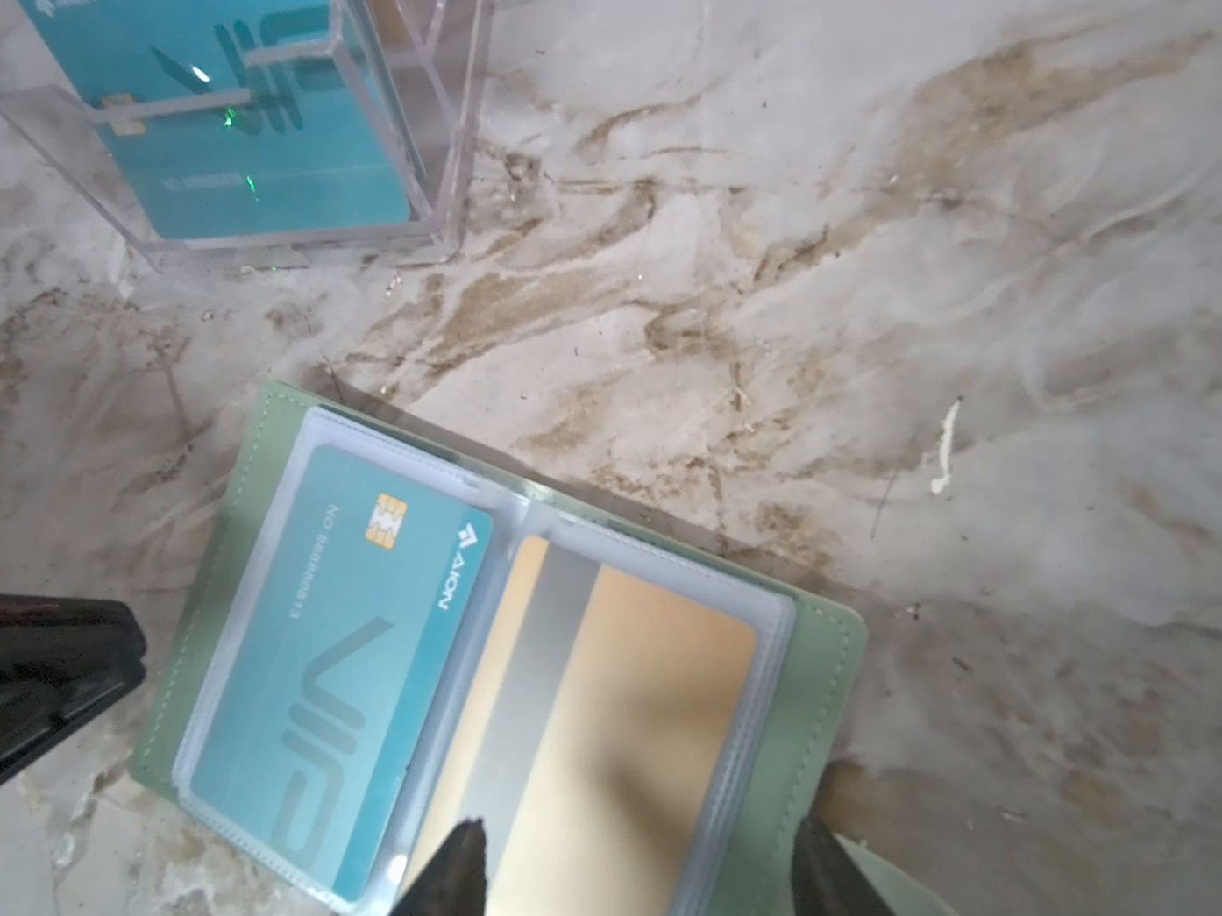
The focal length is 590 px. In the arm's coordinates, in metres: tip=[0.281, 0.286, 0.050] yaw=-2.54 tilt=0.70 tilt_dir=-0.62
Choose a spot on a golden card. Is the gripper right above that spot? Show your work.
Golden card: at (657, 687)
Spot straight below the gripper: (666, 810)
Gap right in the image: about -0.001 m
Gap up in the image: about 0.022 m
Image right, in the arm's axes = (cos(yaw), sin(yaw)) = (cos(-2.54), sin(-2.54)) = (-0.824, -0.566)
Image up, in the arm's axes = (-sin(yaw), cos(yaw)) = (0.566, -0.824)
Move = gap right * image right + gap up * image up = -0.001 * (-0.824, -0.566) + 0.022 * (0.566, -0.824) = (0.013, -0.018) m
Goal = tip + move = (0.281, 0.286) + (0.013, -0.018) = (0.294, 0.268) m
Length of the move = sqrt(0.013^2 + (-0.018)^2) = 0.022 m
Lined up (within 0.02 m)? 0.022 >= 0.02, so no
